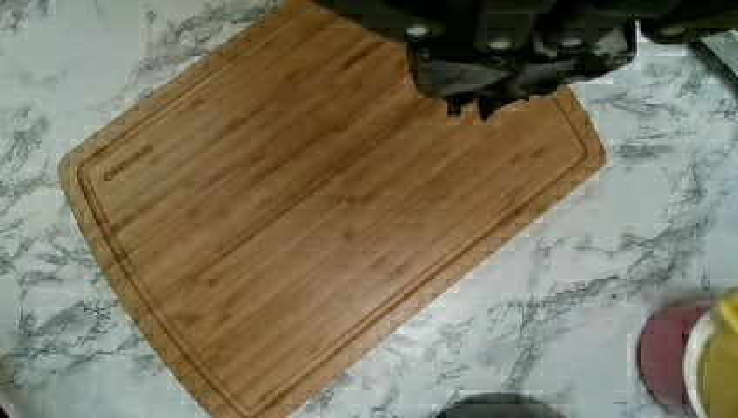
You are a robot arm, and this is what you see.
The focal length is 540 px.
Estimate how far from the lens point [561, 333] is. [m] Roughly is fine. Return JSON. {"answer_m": 0.47}
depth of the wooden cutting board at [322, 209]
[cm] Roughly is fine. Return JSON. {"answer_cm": 46}
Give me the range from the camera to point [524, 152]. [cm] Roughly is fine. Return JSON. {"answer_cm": 47}
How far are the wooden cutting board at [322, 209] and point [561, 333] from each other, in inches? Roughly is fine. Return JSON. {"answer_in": 9}
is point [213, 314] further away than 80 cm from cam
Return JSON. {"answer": false}
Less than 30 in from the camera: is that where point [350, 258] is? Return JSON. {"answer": true}
